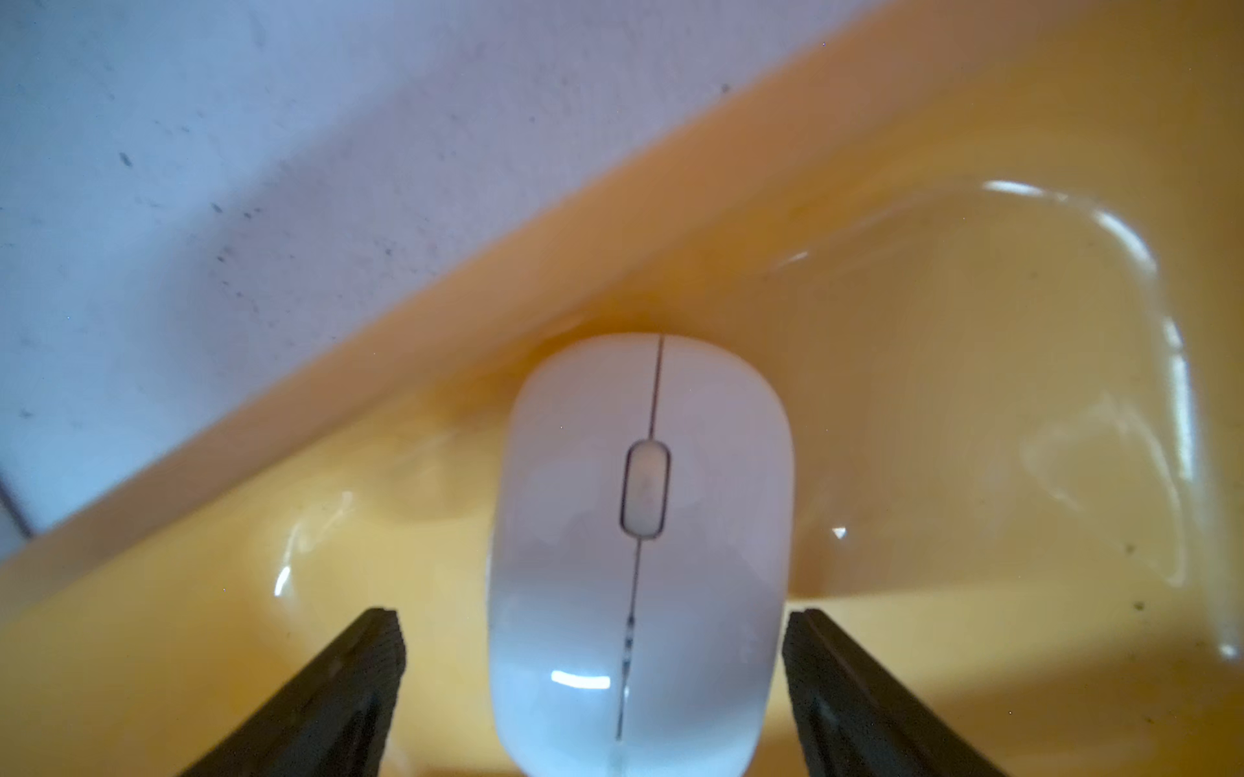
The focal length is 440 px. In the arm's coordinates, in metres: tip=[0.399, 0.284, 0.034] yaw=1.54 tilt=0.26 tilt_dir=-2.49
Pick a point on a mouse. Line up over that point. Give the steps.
Mouse: pixel (639, 539)
Going straight down, the gripper lands at: (604, 635)
Error right in the image: about 0.007 m
Error up in the image: about 0.027 m
Image right, in the arm's axes = (cos(yaw), sin(yaw)) = (cos(1.54), sin(1.54)) = (0.031, 1.000)
Image up, in the arm's axes = (-sin(yaw), cos(yaw)) = (-1.000, 0.031)
Move = error right * image right + error up * image up = 0.007 * (0.031, 1.000) + 0.027 * (-1.000, 0.031) = (-0.027, 0.008) m
Goal = tip + move = (0.399, 0.284) + (-0.027, 0.008) = (0.372, 0.292) m
Length of the move = sqrt((-0.027)^2 + 0.008^2) = 0.028 m
Lined up before moving (within 0.02 m)? 0.028 >= 0.02, so no
